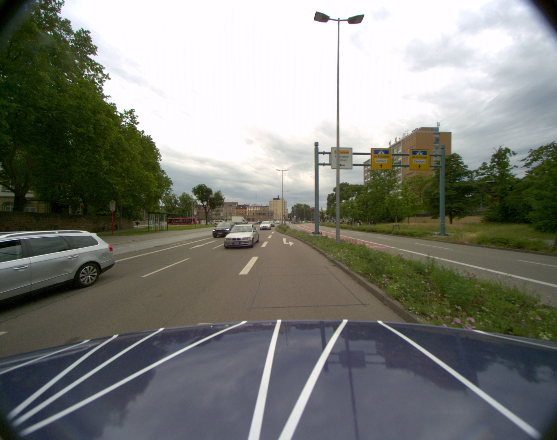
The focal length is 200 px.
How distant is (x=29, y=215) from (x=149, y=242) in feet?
32.2

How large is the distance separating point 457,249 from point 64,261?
17375mm

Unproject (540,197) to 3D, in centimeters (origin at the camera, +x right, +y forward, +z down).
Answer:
(1280, 958, -122)

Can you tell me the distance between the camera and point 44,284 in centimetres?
417

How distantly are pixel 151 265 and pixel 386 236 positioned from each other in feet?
73.9

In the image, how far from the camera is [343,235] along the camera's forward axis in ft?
70.7

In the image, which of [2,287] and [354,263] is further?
[354,263]

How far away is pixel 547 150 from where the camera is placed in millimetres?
20091

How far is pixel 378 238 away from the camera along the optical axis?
60.8 feet

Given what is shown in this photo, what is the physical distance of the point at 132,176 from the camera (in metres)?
21.5

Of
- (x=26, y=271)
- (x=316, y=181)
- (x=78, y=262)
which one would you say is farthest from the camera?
(x=316, y=181)

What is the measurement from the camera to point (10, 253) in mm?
4030

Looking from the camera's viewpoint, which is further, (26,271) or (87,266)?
(87,266)

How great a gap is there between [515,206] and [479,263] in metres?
32.5

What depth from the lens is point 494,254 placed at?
1002 centimetres

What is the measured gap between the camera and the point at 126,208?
131 feet

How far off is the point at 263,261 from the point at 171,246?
9878 mm

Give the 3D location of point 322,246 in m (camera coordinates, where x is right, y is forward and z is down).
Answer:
(2.34, 10.65, 1.34)

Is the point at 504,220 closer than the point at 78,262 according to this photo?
No

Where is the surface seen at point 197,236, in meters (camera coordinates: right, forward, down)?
(-9.78, 23.30, 1.66)

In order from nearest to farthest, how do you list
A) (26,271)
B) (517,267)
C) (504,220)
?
(26,271)
(517,267)
(504,220)

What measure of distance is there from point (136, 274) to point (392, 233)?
24743mm

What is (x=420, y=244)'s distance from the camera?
45.2 ft
